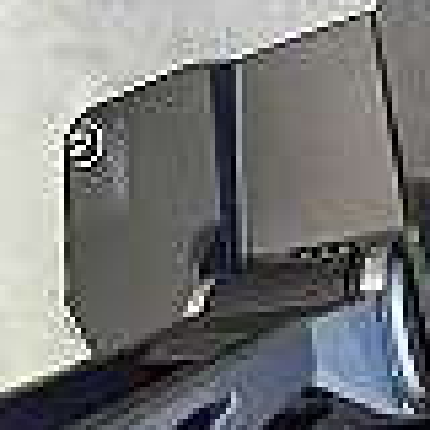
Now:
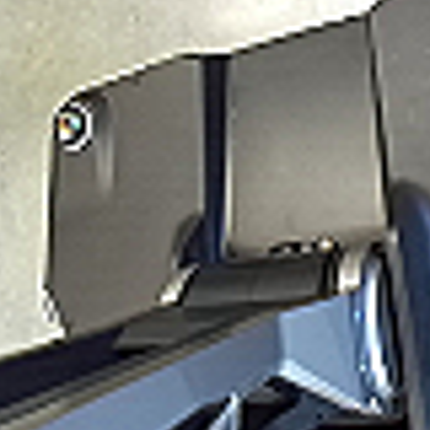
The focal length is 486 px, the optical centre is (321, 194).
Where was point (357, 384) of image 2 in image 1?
[389, 388]
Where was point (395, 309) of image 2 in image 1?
[421, 309]
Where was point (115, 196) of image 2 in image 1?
[131, 210]
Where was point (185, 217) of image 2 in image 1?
[202, 228]
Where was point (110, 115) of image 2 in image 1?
[120, 130]
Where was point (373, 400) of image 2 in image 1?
[405, 403]
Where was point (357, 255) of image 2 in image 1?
[378, 256]
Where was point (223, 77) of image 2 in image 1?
[231, 85]
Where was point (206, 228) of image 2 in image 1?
[225, 237]
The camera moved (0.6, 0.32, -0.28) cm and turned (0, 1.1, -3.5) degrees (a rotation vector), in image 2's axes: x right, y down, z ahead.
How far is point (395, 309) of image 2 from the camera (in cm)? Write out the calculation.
Same point in image 1: (421, 309)
Lens distortion: small
Without the rotation = (421, 309) rotated by (0, -1.1, 3.5) degrees = (404, 314)
Parallax in x = 404 - 395 = 9 px, too small to triangulate
Estimated depth ≈ 36.1 cm
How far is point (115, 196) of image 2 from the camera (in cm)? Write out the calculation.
Same point in image 1: (131, 210)
Lens distortion: small
Without the rotation = (131, 210) rotated by (0, -1.1, 3.5) degrees = (120, 198)
Parallax in x = 120 - 115 = 5 px, too small to triangulate
Estimated depth ≈ 54.6 cm
